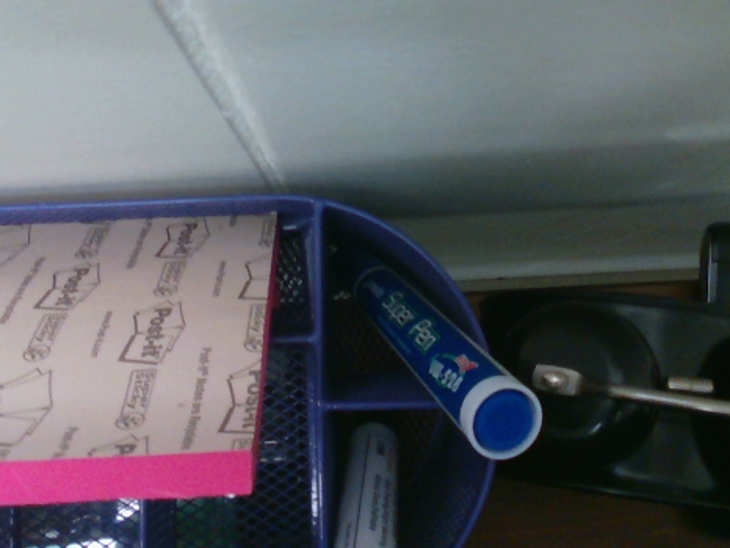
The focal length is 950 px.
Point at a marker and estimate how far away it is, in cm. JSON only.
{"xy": [447, 360], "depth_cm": 22.7}
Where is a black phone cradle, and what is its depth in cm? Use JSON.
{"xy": [672, 407], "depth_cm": 21.8}
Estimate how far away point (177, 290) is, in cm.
24.3
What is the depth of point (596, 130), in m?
0.213
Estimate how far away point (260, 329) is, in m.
0.228
